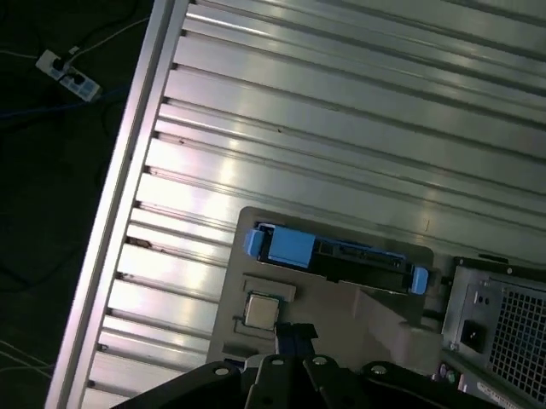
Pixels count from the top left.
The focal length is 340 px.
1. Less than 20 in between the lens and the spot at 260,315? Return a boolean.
True
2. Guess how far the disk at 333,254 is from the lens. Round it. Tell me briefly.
About 9 in.
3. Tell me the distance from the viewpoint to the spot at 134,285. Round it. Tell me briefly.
Estimated at 14 in.
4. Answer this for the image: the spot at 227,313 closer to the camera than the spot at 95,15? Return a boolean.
True
